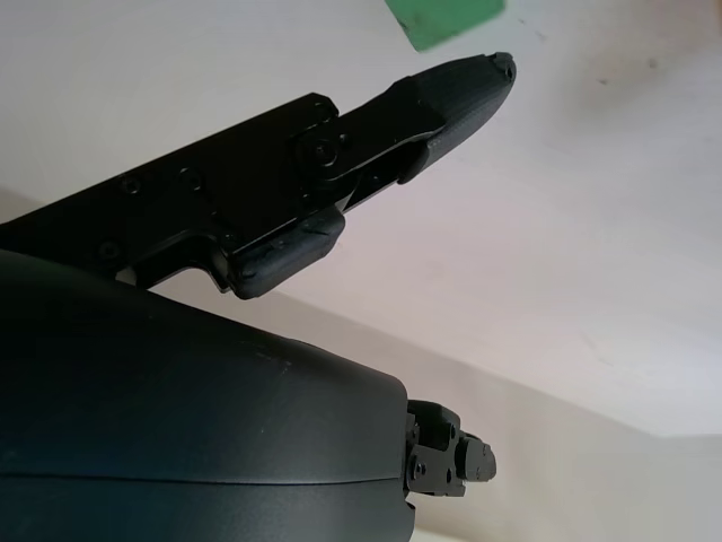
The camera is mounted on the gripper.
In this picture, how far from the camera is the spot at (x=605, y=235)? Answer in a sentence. Looking through the camera, the spot at (x=605, y=235) is about 38.0 cm away.
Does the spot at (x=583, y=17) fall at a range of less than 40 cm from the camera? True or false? true
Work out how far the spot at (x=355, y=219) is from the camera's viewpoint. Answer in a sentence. Along the camera's viewing axis, the spot at (x=355, y=219) is 44.3 cm out.
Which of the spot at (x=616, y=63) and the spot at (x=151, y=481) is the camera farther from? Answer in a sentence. Between the spot at (x=616, y=63) and the spot at (x=151, y=481), the greater distance from the camera belongs to the spot at (x=616, y=63).
